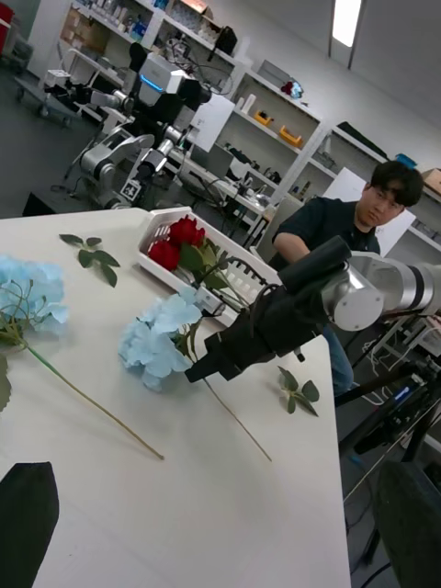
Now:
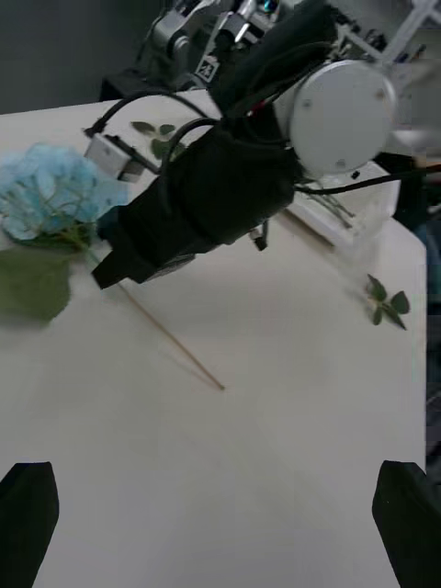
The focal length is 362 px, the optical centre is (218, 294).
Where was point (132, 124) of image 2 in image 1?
[60, 236]
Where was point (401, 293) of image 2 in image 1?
[310, 382]
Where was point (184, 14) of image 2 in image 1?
[110, 147]
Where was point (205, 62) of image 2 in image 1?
[129, 185]
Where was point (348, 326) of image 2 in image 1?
[266, 415]
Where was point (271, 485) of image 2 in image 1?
[200, 584]
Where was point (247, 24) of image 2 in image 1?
[166, 158]
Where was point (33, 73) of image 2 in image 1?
out of view
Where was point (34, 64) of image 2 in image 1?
out of view
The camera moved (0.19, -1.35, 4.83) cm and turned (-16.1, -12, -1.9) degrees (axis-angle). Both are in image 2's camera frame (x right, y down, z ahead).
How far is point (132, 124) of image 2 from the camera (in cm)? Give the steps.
In image 1: (60, 236)
Lens distortion: small
Corrected for the turn = (60, 236) rotated by (16.1, 12, 1.9) degrees = (138, 127)
Disparity in x = 138 − 132 = 6 px, too small to triangulate
Estimated depth ≈ 64.7 cm
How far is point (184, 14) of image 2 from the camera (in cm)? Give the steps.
In image 1: (110, 147)
Lens distortion: too large to triangulate
Estimated depth ≈ 179.7 cm
